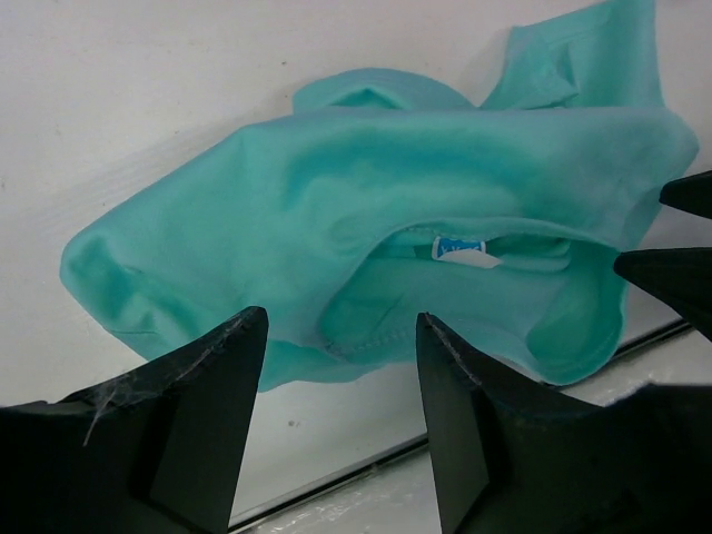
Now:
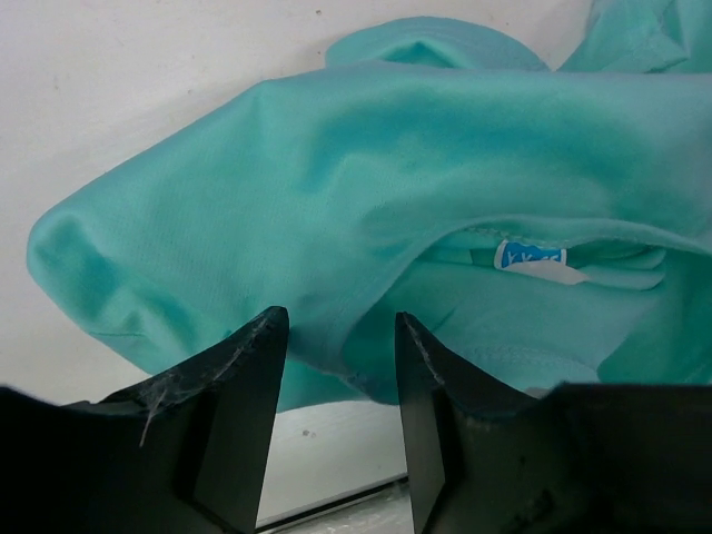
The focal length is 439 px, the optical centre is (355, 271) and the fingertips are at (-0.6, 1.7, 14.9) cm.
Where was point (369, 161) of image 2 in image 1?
[331, 183]
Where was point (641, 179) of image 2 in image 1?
[540, 188]
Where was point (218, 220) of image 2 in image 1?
[215, 235]
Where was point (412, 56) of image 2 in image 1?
[362, 98]
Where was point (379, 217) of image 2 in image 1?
[341, 226]
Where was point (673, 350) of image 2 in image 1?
[588, 324]
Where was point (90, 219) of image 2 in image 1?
[115, 237]
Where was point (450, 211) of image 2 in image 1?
[394, 217]
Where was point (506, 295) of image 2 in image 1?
[442, 279]
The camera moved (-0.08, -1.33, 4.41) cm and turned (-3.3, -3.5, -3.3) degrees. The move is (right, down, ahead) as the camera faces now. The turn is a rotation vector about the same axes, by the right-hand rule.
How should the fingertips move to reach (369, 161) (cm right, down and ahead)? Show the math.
In image 1: (331, 183)
Lens distortion: small
With the camera's turn undone = (331, 183) rotated by (3.3, 3.5, 3.3) degrees = (364, 156)
Parallax in x = 364 - 369 = -5 px, too small to triangulate
Depth by eye ~ 16.6 cm
Right of the camera = (x - centre x) * depth / focal length = (369 - 355) * 16.6 / 439 = 0.5 cm
Down from the camera = (y - centre y) * depth / focal length = (161 - 271) * 16.6 / 439 = -4.2 cm
From the fingertips = (right, down, depth) - fingertips = (0.5, -4.2, 16.6) - (-0.6, 1.7, 14.9) = (1.1, -5.9, 1.7) cm
Is that point where the fingertips would close? no
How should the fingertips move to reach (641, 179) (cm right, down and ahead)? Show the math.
In image 1: (540, 188)
Lens distortion: small
With the camera's turn undone = (540, 188) rotated by (3.3, 3.5, 3.3) degrees = (580, 171)
Parallax in x = 580 - 641 = -61 px
Pixels from centre = 580 - 355 = 225 px
Depth = (focal length * move right - pixels from centre * move ahead) / parallax = (439 * (-0.08) - 225 * 4.41) / (-61) = (-35.12 - 992.25) / (-61) = -1027.37 / (-61) = 16.8 cm
Right of the camera ~ 11.1 cm
Down from the camera ~ -3.6 cm
From the fingertips = (right, down, depth) - fingertips = (11.1, -3.6, 16.8) - (-0.6, 1.7, 14.9) = (11.7, -5.3, 1.9) cm
Is that point where the fingertips would close? no
